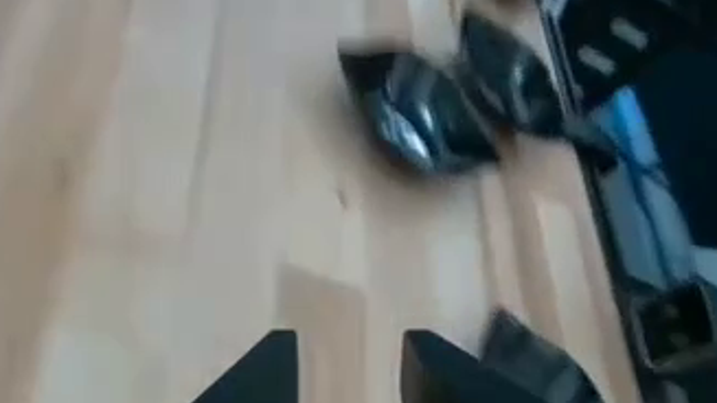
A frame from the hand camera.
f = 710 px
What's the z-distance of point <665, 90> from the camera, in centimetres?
254.2
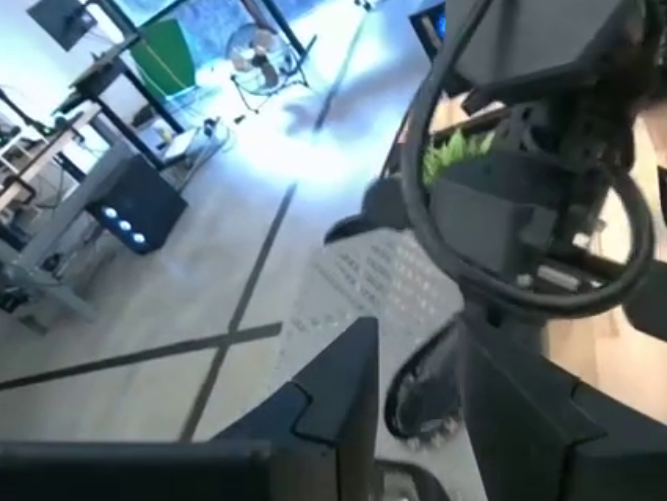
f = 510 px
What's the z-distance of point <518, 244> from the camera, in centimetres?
18.9
